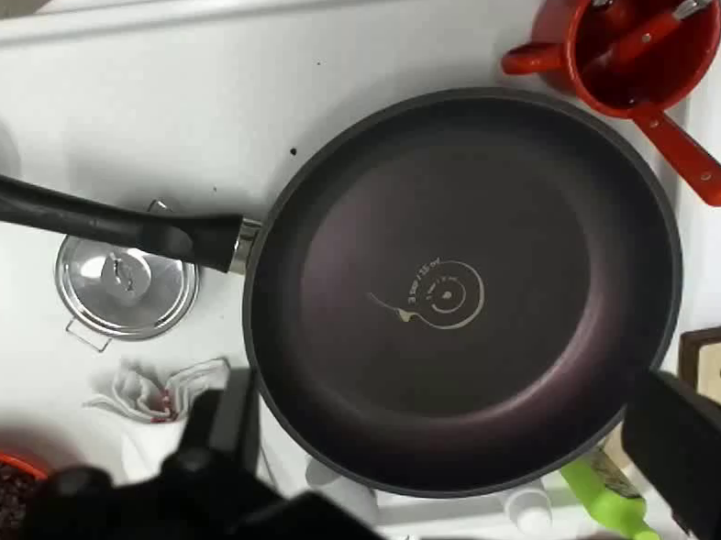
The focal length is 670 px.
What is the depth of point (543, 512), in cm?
54.6
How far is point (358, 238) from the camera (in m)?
0.517
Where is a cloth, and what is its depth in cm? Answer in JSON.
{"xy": [156, 398], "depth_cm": 56.5}
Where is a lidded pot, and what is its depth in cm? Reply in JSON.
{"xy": [126, 282], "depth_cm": 50.4}
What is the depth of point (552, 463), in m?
0.512
